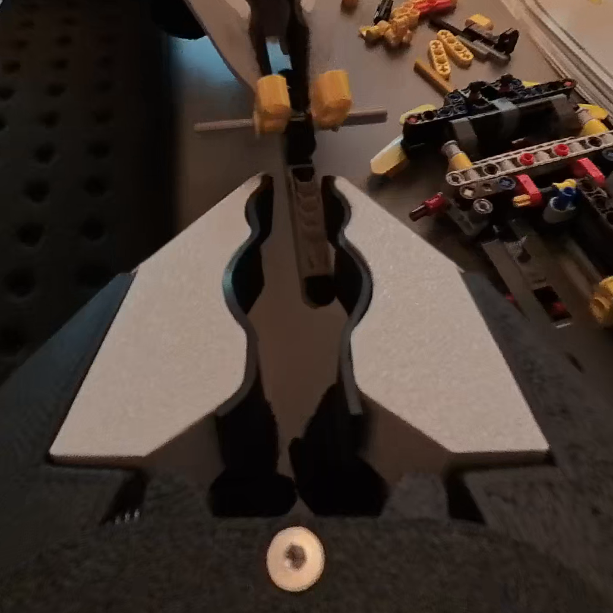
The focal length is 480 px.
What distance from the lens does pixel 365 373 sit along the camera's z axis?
0.253ft

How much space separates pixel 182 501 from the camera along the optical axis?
0.062 m

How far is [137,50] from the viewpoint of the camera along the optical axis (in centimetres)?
23.8

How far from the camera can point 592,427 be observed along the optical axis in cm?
7.1

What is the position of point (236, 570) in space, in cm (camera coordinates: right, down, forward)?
(-0.7, 2.6, 5.4)

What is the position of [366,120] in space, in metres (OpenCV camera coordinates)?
(0.021, -0.065, 0.155)

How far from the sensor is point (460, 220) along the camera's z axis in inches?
7.69

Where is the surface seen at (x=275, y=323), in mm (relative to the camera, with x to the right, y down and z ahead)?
(-12, 4, 191)

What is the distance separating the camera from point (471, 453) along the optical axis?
0.068 meters

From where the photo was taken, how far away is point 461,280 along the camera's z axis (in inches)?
3.69

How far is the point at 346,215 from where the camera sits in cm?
11.3

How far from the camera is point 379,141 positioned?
0.233 meters
